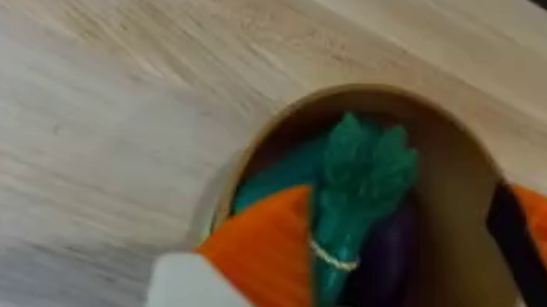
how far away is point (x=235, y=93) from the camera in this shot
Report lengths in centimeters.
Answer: 35.0
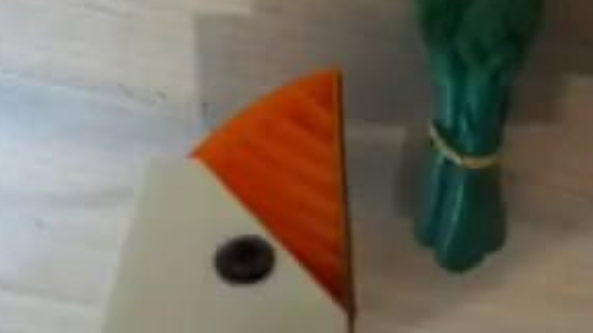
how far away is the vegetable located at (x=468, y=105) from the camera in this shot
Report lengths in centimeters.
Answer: 19.8
